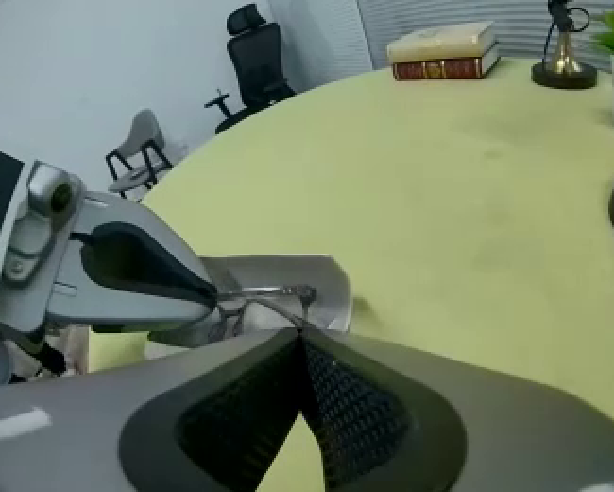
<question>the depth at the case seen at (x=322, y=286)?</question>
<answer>21.3 cm.</answer>
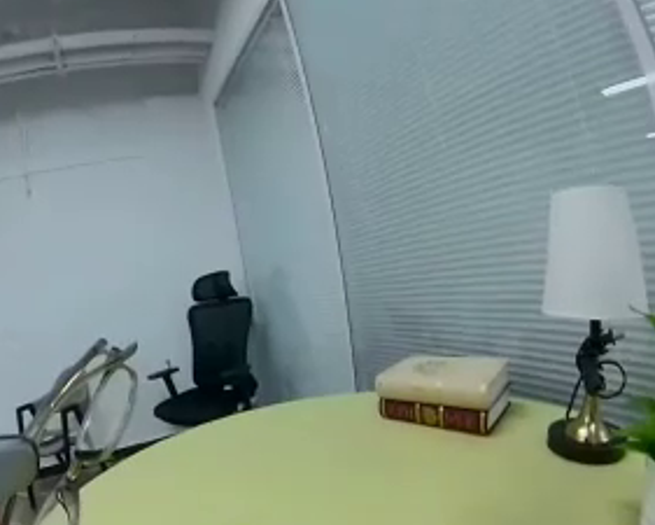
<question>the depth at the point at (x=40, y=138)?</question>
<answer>200.3 cm.</answer>
